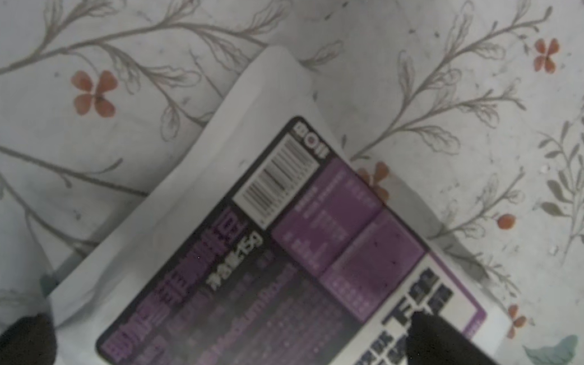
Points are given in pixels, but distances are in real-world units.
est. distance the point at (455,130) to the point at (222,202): 3 in
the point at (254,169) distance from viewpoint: 4 in
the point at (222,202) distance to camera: 4 in
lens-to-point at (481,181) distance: 6 in
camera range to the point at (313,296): 4 in
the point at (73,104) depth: 3 in
